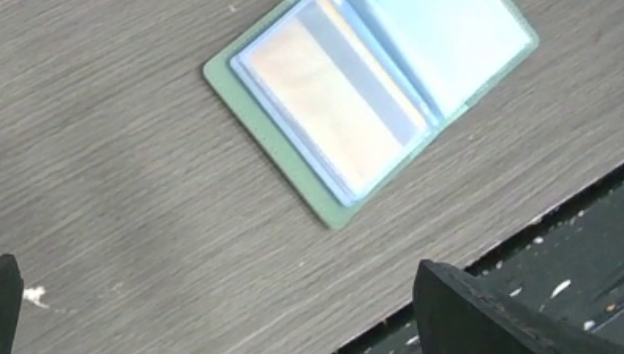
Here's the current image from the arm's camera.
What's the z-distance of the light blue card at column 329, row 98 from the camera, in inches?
Roughly 13.4 inches.
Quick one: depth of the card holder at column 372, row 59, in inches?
Roughly 13.6 inches.
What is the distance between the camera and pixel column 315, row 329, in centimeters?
Roughly 34.3 centimeters.
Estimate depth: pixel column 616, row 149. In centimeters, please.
Roughly 40.8 centimeters.
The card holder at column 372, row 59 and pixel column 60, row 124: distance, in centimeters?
Roughly 15.5 centimeters.
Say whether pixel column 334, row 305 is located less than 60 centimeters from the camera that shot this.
Yep.
